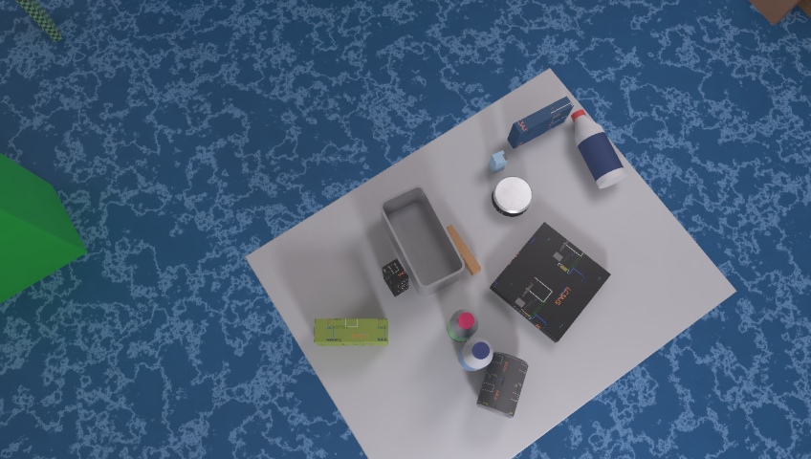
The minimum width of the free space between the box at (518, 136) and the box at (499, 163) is 4.3 centimeters.
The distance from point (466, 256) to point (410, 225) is 14.0 centimeters.
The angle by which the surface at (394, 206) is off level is 89 degrees.
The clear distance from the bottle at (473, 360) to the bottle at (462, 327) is 0.6 centimeters.
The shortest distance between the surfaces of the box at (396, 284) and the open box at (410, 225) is 1.2 centimeters.
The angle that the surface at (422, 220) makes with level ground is 1 degree.
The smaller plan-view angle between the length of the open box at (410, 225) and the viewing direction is 27 degrees.
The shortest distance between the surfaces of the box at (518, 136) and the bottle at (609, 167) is 0.7 centimeters.
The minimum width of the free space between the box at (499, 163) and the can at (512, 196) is 2.6 centimeters.
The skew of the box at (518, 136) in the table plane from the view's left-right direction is 29 degrees.
